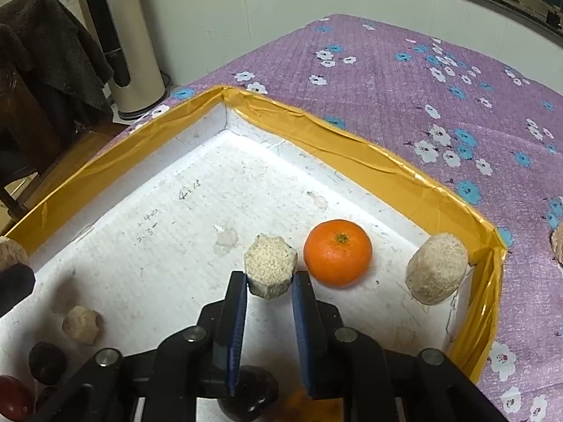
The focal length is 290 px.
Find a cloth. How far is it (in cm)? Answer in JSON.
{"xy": [458, 97], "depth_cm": 26.0}
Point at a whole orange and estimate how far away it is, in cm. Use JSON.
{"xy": [337, 253], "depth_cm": 12.9}
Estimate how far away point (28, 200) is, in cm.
60.1
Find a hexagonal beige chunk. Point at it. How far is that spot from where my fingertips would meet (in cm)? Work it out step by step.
Where the fingertips would meet: at (269, 288), depth ≈ 12.9 cm
Hexagonal beige chunk: at (270, 268), depth ≈ 11.9 cm
Ahead = object depth - fingertip depth = 11.9 - 12.9 = -1.0 cm
Right of the fingertips ≈ 0.1 cm
Down from the fingertips ≈ -1.2 cm
Total distance = √(ahead² + right² + down²) = √((-1.0)² + 0.1² + (-1.2)²) = 1.6 cm
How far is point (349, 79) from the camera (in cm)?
28.2
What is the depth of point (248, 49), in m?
1.330
